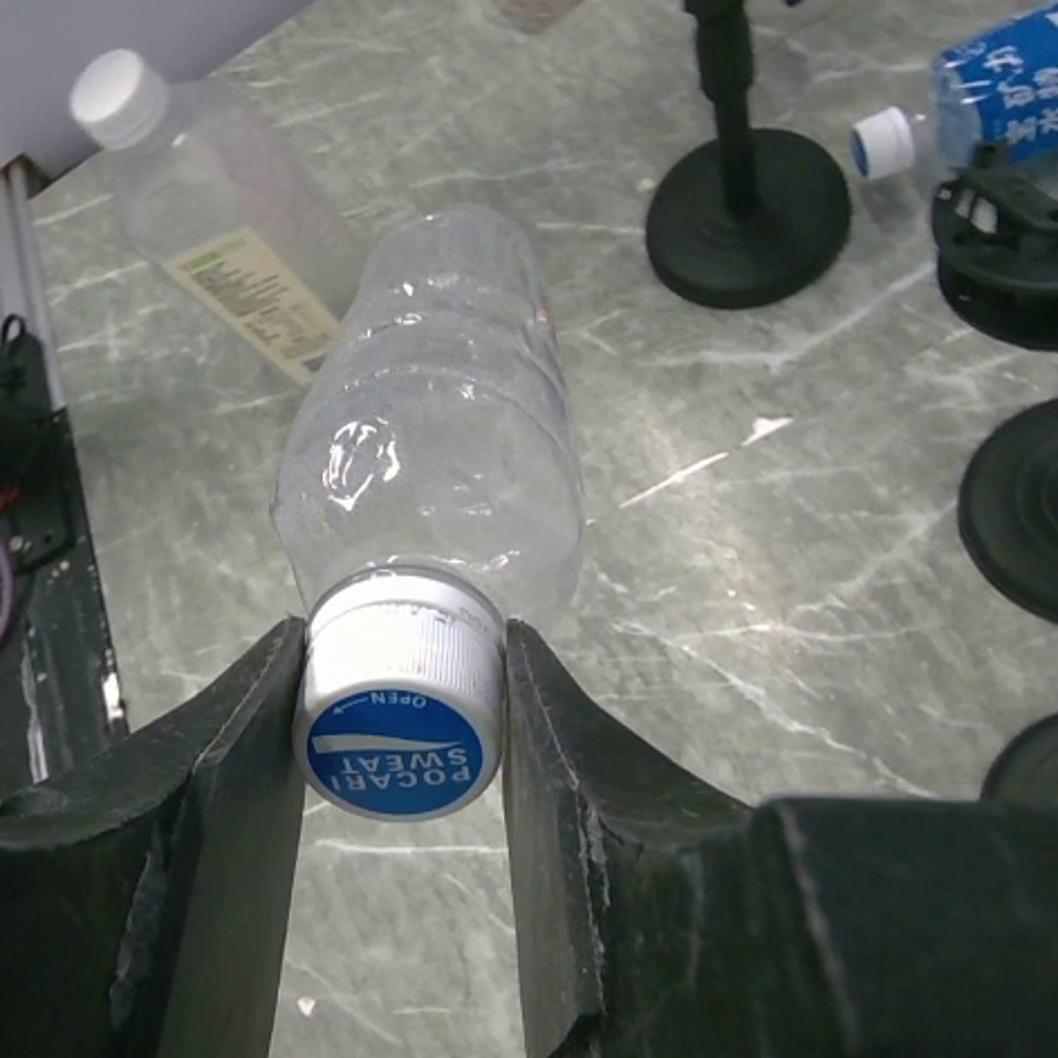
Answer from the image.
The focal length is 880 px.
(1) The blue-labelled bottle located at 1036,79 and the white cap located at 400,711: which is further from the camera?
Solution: The blue-labelled bottle.
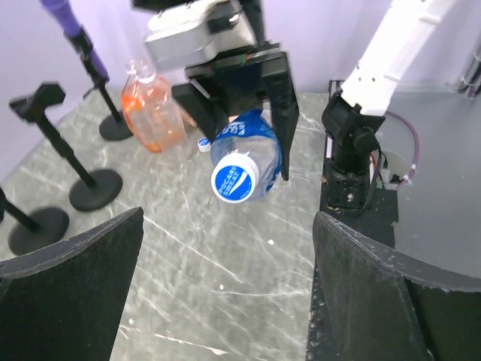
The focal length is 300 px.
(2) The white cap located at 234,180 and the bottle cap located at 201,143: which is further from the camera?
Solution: The bottle cap.
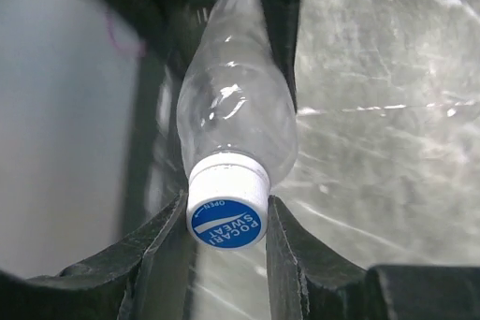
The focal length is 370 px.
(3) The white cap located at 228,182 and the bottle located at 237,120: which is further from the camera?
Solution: The bottle.
